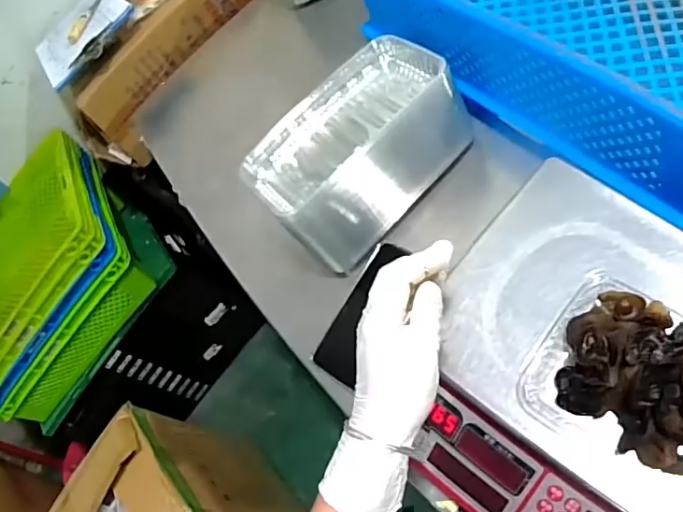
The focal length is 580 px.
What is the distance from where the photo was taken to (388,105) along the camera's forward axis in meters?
0.61

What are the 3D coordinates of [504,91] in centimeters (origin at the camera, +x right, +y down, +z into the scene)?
(17.5, -18.5, 60.4)

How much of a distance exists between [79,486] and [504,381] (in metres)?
0.95

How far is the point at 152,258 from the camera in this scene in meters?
1.32

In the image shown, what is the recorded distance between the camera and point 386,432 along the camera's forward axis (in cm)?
35.4

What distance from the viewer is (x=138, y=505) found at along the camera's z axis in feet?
3.31

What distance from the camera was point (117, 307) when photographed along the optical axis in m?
1.23

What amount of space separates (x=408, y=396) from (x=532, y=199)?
0.23 meters

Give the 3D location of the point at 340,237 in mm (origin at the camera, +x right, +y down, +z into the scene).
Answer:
(-2, -19, 625)

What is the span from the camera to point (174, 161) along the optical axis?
905 mm

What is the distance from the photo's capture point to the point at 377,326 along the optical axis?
0.37 metres

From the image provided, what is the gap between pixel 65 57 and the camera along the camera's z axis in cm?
99.7

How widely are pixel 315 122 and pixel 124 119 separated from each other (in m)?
0.63

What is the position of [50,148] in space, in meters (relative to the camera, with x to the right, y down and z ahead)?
(-0.720, -0.238, 1.233)

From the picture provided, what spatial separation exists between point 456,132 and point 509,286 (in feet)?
0.73

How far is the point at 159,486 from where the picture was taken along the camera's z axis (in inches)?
38.66
